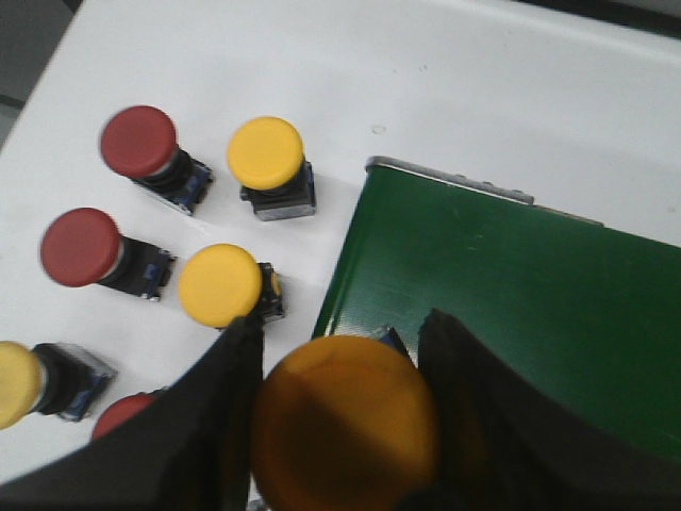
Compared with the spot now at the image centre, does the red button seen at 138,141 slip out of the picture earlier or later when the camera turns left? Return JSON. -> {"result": "later"}
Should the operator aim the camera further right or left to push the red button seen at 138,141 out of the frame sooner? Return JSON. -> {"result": "right"}
